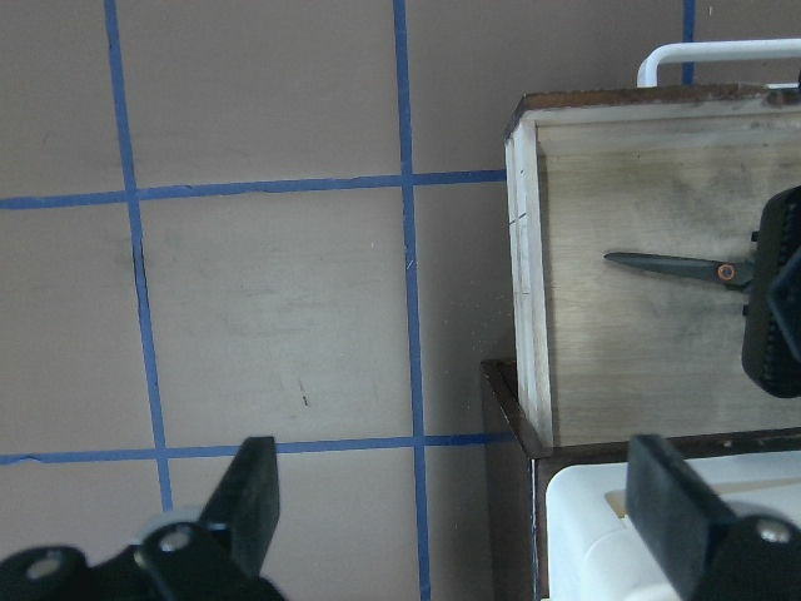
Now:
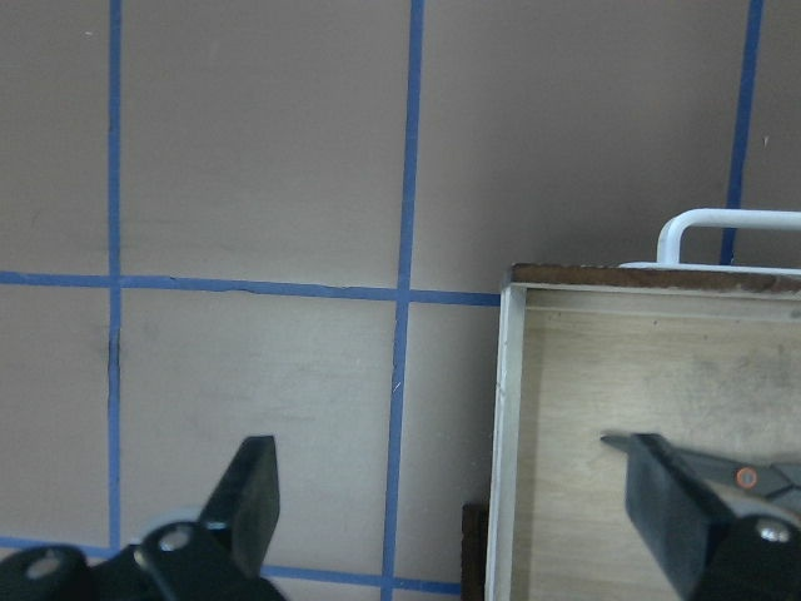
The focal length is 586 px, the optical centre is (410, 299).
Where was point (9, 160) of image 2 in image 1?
[11, 88]
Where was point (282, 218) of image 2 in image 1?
[287, 118]
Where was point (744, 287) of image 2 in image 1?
[713, 95]
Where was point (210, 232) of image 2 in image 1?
[221, 138]
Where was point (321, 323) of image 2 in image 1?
[334, 213]
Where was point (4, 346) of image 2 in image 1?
[27, 271]
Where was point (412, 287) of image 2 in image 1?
[414, 172]
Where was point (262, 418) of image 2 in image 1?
[289, 308]
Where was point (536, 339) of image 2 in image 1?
[541, 181]
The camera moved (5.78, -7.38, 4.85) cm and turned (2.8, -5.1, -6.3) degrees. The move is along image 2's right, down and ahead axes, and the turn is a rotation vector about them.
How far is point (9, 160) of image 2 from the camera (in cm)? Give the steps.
In image 1: (11, 88)
Lens distortion: small
Corrected for the turn = (11, 88) rotated by (-2.8, 5.1, 6.3) degrees = (111, 93)
Disparity in x = 111 − 9 = 102 px
Pixels from centre = 111 − 410 = -299 px
Depth = (focal length × move right − pixels from centre × move ahead) ÷ disparity = (586 × 5.78 − (-299) × 4.85) ÷ 102 = (3387.08 − (-1450.15)) ÷ 102 = 4837.23 ÷ 102 = 47.4 cm
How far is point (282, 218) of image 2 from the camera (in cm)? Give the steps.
In image 1: (287, 118)
Lens distortion: small
Corrected for the turn = (287, 118) rotated by (-2.8, 5.1, 6.3) degrees = (360, 142)
Disparity in x = 360 − 282 = 78 px
Pixels from centre = 360 − 410 = -50 px
Depth = (focal length × move right − pixels from centre × move ahead) ÷ disparity = (586 × 5.78 − (-50) × 4.85) ÷ 78 = (3387.08 − (-242.5)) ÷ 78 = 3629.58 ÷ 78 = 46.5 cm
